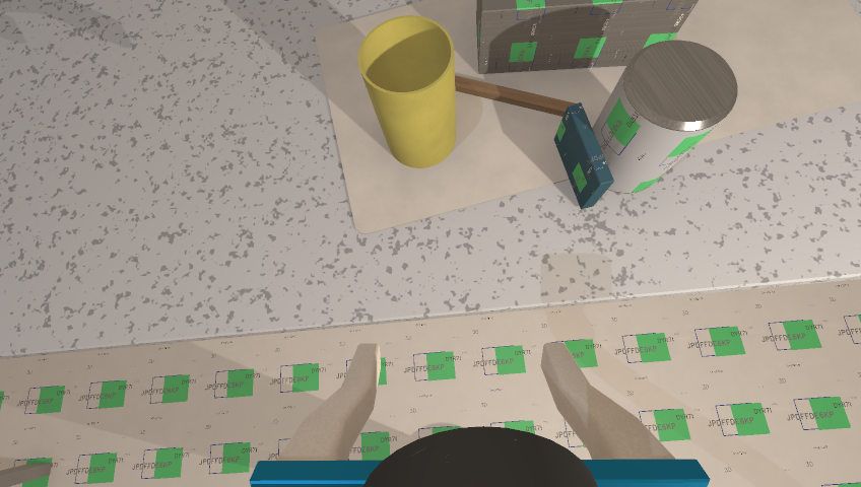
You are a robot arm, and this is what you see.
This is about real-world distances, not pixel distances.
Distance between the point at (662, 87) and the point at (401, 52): 0.20 metres
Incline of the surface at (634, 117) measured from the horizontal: 89°
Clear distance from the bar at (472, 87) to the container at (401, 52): 0.03 metres
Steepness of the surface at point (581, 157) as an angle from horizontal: 90°
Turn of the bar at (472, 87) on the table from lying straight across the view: 19°
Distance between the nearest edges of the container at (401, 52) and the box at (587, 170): 0.09 metres
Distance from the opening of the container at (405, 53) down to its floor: 0.11 metres
